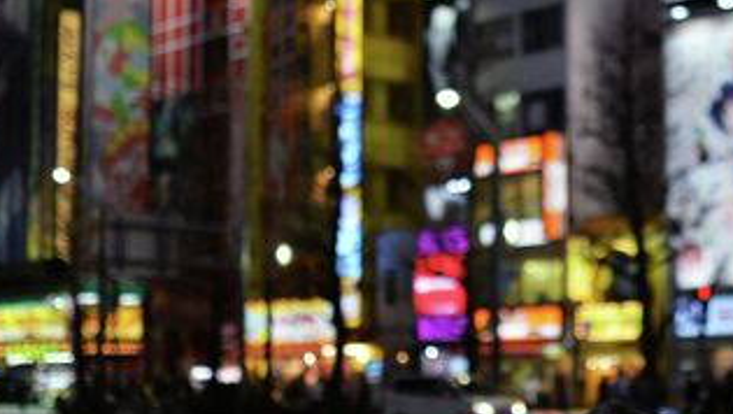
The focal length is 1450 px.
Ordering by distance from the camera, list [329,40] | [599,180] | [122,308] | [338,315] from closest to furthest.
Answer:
[338,315] → [599,180] → [329,40] → [122,308]

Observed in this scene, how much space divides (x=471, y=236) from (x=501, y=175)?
21.8 feet

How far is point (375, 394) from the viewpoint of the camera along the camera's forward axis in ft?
170

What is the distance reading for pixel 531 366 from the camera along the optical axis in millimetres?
53636

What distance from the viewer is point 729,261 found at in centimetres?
4702

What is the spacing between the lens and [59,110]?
78.2 metres

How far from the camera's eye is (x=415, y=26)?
64626 millimetres

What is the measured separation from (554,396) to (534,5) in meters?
16.4

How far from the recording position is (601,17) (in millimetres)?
53824

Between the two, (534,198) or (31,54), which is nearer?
(534,198)

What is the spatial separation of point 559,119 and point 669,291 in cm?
753

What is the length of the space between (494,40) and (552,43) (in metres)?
3.05

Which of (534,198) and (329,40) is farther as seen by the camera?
(329,40)

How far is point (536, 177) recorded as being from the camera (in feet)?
174

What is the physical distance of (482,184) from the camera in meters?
54.8

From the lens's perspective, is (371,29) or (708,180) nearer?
(708,180)

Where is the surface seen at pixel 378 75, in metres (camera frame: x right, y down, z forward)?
(0.52, -5.64, 62.95)

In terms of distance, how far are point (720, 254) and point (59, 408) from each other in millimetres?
25402

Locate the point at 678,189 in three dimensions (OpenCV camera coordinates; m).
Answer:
(10.53, -0.61, 48.48)

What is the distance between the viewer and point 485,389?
39.6m

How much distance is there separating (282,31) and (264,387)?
23996 millimetres

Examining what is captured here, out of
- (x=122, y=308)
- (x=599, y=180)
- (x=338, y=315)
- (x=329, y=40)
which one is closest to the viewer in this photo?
(x=338, y=315)

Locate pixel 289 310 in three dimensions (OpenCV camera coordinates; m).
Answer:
(-3.32, 4.52, 63.87)
